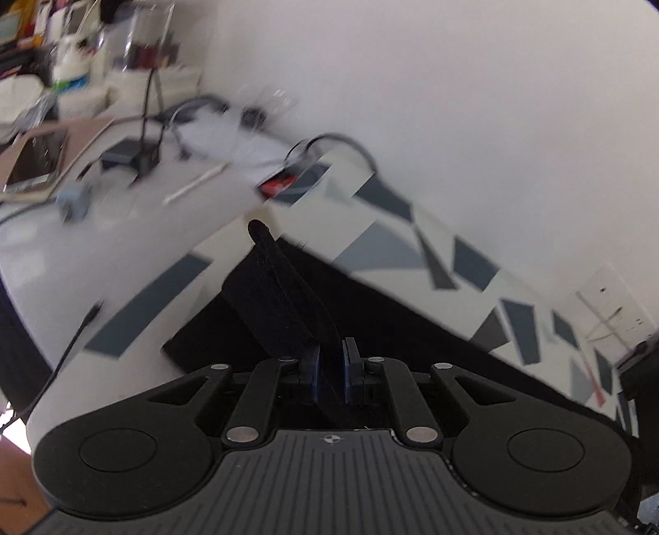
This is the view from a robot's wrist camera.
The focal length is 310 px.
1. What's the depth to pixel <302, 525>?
I'd say 3.6 centimeters.
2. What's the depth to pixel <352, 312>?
I'd say 31.1 centimeters.
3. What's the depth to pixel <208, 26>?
I'd say 43.3 centimeters.
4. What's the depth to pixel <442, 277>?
I'd say 42.0 centimeters.
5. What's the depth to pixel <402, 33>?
I'd say 36.3 centimeters.
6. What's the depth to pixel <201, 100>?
I'd say 49.2 centimeters.
